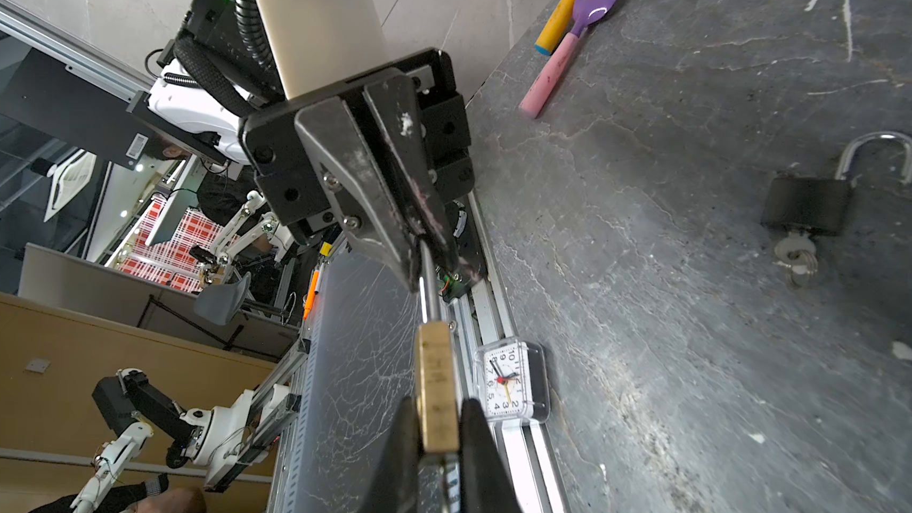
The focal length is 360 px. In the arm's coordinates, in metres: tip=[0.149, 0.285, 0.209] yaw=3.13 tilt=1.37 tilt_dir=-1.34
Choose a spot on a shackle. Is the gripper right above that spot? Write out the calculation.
Shackle: pixel (427, 288)
Spot straight below the gripper: (435, 414)
Gap right in the picture ≈ 0.012 m (measured in the arm's xy plane; from this camera angle, the point appears left of the landing spot)
Gap up in the picture ≈ 0.025 m
Picture right, in the arm's axes = (cos(yaw), sin(yaw)) = (cos(3.13), sin(3.13)) = (-1.000, 0.012)
Picture up, in the arm's axes = (-sin(yaw), cos(yaw)) = (-0.012, -1.000)
Move = gap right × picture right + gap up × picture up = 0.012 × (-1.000, 0.012) + 0.025 × (-0.012, -1.000) = (-0.012, -0.025) m
Goal = tip + move = (0.149, 0.285) + (-0.012, -0.025) = (0.137, 0.260) m
Length of the move = √((-0.012)² + (-0.025)²) = 0.028 m
Lined up (within 0.02 m)? 0.028 ≥ 0.02, so no
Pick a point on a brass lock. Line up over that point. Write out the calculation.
Brass lock: pixel (436, 376)
Spot straight below the gripper: (435, 414)
Gap right in the picture ≈ 0.015 m
Gap up in the picture ≈ 0.001 m
Picture right, in the arm's axes = (cos(yaw), sin(yaw)) = (cos(3.13), sin(3.13)) = (-1.000, 0.012)
Picture up, in the arm's axes = (-sin(yaw), cos(yaw)) = (-0.012, -1.000)
Move = gap right × picture right + gap up × picture up = 0.015 × (-1.000, 0.012) + 0.001 × (-0.012, -1.000) = (-0.015, -0.001) m
Goal = tip + move = (0.149, 0.285) + (-0.015, -0.001) = (0.134, 0.284) m
Length of the move = √((-0.015)² + (-0.001)²) = 0.015 m
Lined up already (within 0.02 m)? 0.015 < 0.02, so yes
